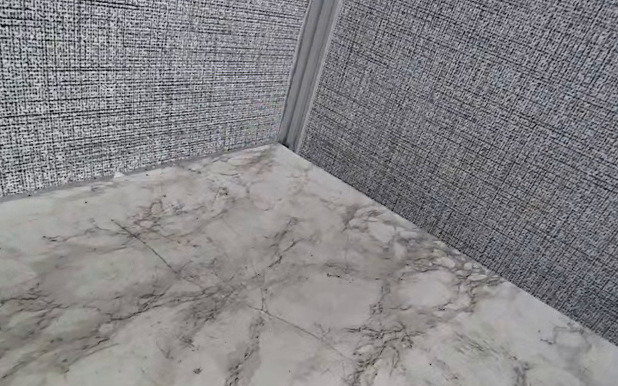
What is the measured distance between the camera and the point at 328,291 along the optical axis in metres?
0.477

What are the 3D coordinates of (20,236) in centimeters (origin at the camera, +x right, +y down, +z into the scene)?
(-27.0, 3.8, 39.3)

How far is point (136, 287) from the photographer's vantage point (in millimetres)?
388

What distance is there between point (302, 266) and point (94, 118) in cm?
29.4

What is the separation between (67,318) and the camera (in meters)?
0.333

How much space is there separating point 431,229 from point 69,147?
0.546 m

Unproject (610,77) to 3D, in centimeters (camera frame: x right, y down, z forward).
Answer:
(36.2, -12.5, 60.8)

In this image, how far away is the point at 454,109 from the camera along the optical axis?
27.79 inches

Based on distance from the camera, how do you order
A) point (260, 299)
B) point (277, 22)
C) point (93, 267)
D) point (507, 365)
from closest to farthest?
1. point (93, 267)
2. point (260, 299)
3. point (507, 365)
4. point (277, 22)

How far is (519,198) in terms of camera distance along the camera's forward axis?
0.678 meters

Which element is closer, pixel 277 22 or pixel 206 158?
pixel 206 158

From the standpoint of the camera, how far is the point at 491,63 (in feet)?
2.209

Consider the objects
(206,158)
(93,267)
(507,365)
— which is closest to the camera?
(93,267)

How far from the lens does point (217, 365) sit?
34.4 centimetres

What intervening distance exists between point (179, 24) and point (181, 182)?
0.183 metres

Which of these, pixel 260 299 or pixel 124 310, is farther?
pixel 260 299

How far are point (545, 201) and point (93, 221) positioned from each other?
58.9 centimetres

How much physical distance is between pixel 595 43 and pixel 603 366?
0.363 meters

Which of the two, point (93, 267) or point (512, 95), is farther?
point (512, 95)

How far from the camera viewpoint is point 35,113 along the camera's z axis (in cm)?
46.5

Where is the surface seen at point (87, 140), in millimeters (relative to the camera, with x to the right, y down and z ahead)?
(-265, -56, 523)

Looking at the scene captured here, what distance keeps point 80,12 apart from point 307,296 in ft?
1.190

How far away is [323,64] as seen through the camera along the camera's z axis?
2.621 ft
